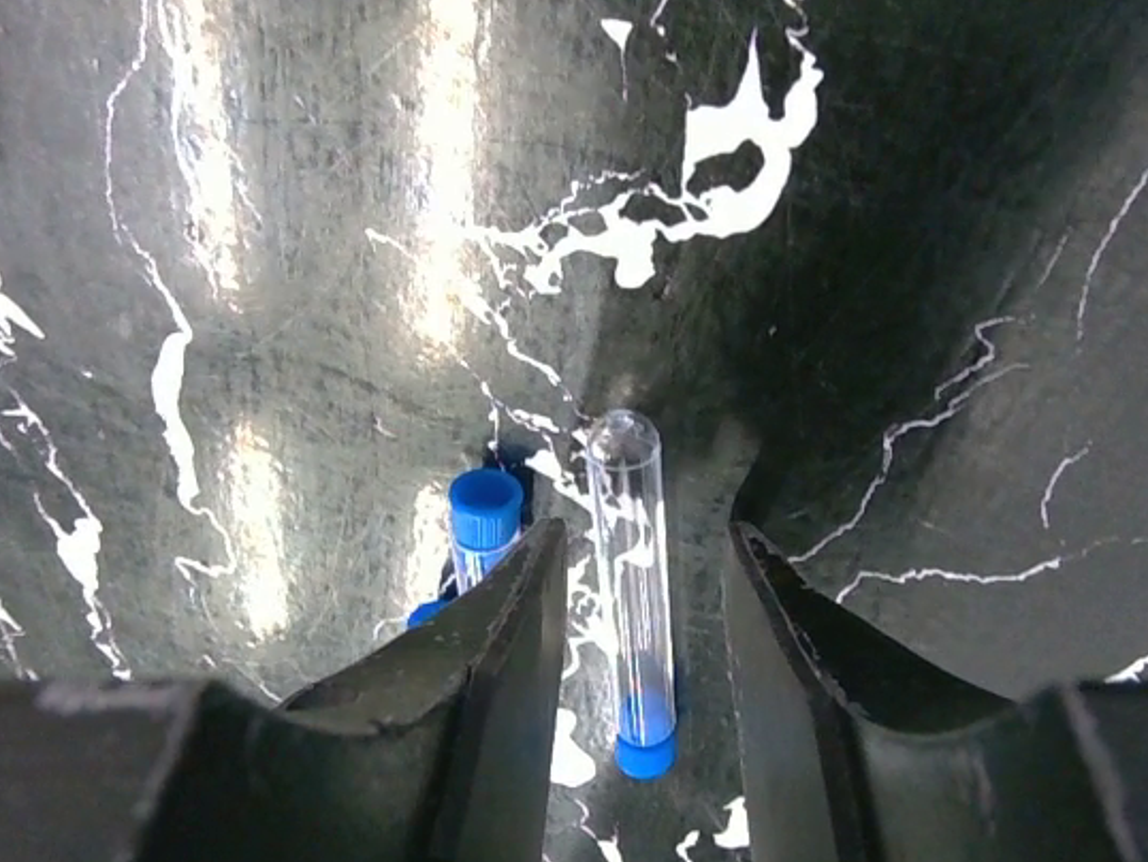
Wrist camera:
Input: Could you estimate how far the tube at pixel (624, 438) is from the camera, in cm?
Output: 14.3
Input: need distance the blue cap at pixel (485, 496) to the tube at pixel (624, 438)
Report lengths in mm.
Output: 28
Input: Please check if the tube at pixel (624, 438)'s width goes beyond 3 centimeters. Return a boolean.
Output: false
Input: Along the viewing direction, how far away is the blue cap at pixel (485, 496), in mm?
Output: 149
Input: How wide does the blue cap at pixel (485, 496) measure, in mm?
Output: 12
